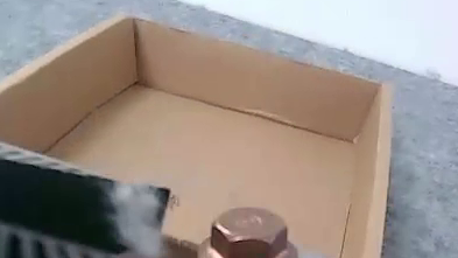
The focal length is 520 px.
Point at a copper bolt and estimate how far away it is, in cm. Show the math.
Position in the image: (248, 251)
Edge pixels: (199, 246), (294, 246)
Apparent size = 294 - 199 = 95 px
Real size: about 3.0 cm
Depth = focal length * real size / apparent size = 520 * 3.0 / 95 = 16.4 cm
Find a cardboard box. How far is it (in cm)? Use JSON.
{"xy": [231, 124], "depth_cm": 29.6}
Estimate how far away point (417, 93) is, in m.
0.375
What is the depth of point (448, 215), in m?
0.267
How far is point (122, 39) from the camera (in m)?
0.288
